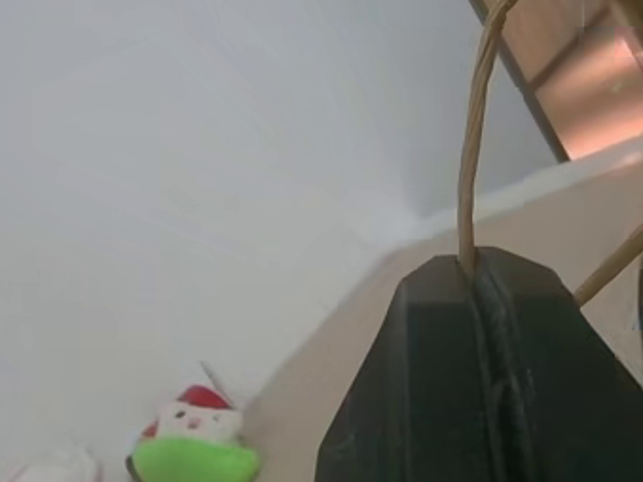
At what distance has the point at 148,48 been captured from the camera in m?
0.83

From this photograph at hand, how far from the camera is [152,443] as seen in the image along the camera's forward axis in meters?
0.61

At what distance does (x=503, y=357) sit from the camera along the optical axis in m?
0.07

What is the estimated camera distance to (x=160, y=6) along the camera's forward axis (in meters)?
0.85

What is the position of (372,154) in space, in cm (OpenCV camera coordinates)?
(6.7, -11.3, 98.5)

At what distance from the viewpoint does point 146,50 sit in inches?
32.50

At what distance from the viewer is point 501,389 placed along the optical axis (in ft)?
0.22

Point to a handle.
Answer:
(473, 135)

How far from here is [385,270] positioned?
2.937 ft

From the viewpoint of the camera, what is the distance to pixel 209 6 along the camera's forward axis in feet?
2.90

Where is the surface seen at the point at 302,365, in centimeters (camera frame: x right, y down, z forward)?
(-1.8, 12.6, 77.3)
